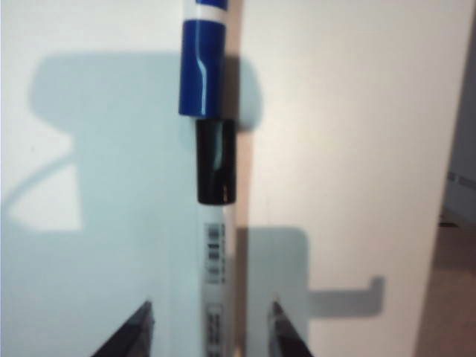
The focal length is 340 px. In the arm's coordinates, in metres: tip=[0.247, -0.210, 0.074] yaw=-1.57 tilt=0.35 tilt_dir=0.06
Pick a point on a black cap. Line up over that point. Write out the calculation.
Black cap: at (216, 162)
Where the gripper would land: (221, 266)
Gap right in the image ≈ -0.003 m
Gap up in the image ≈ 0.039 m
Image right, in the arm's axes = (cos(yaw), sin(yaw)) = (cos(-1.57), sin(-1.57)) = (0.001, -1.000)
Image up, in the arm's axes = (-sin(yaw), cos(yaw)) = (1.000, 0.001)
Move = gap right × image right + gap up × image up = -0.003 × (0.001, -1.000) + 0.039 × (1.000, 0.001) = (0.039, 0.003) m
Goal = tip + move = (0.247, -0.210) + (0.039, 0.003) = (0.286, -0.207) m
Distance to move = √(0.039² + 0.003²) = 0.039 m
Lined up to begin with (within 0.02 m)? 0.039 ≥ 0.02, so no
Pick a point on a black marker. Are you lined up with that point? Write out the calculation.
Black marker: at (214, 282)
Where the gripper would land: (221, 266)
Gap right in the image ≈ -0.003 m
Gap up in the image ≈ -0.008 m
Image right, in the arm's axes = (cos(yaw), sin(yaw)) = (cos(-1.57), sin(-1.57)) = (0.001, -1.000)
Image up, in the arm's axes = (-sin(yaw), cos(yaw)) = (1.000, 0.001)
Move = gap right × image right + gap up × image up = -0.003 × (0.001, -1.000) + (-0.008) × (1.000, 0.001) = (-0.008, 0.003) m
Goal = tip + move = (0.247, -0.210) + (-0.008, 0.003) = (0.239, -0.207) m
Distance to move = √((-0.008)² + 0.003²) = 0.009 m
Lined up (within 0.02 m)? 0.009 < 0.02, so yes
